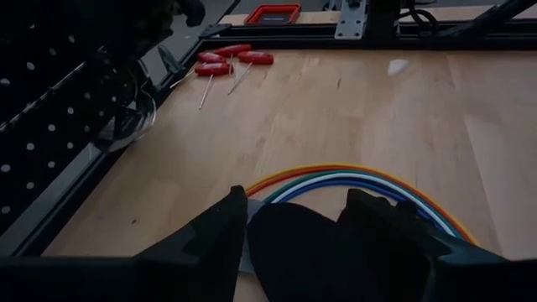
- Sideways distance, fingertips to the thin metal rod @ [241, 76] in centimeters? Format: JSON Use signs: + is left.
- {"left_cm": 6.6}
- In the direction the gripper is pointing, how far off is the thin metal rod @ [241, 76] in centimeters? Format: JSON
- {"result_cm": 43.0}
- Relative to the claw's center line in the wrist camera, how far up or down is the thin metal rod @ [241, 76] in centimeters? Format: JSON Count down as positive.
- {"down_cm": -1.7}
